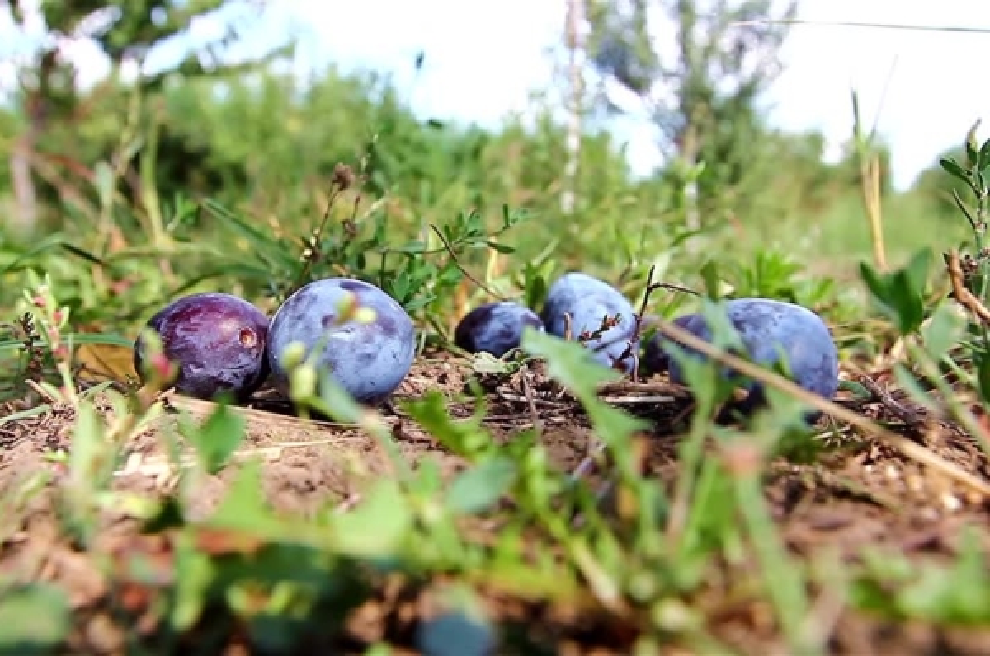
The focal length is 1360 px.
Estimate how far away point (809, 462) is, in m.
0.31
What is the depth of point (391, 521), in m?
0.24
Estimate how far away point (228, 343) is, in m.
0.39
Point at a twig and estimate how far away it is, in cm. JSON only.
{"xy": [644, 389], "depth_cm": 34.9}
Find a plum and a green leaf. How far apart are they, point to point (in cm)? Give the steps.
Plum: at (768, 343), depth ≈ 32.8 cm
Green leaf: at (568, 361), depth ≈ 27.8 cm
Offset in the image plane ≈ 5.1 cm
Depth offset = 32.8 - 27.8 = 5.0 cm
Distance = √(offset in the image plane² + depth offset²) = √(5.1² + 5.0²) = 7.1 cm
